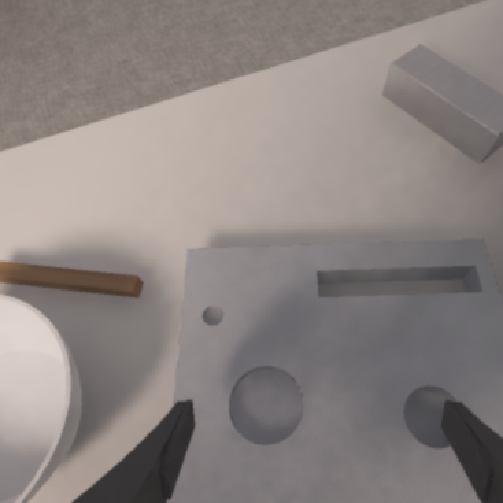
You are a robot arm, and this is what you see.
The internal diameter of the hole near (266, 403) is 3.2 cm.
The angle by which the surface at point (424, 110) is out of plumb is 0 deg.
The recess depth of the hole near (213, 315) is 0.4 cm.
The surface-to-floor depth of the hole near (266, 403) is 0.7 cm.
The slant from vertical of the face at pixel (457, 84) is 90 deg.
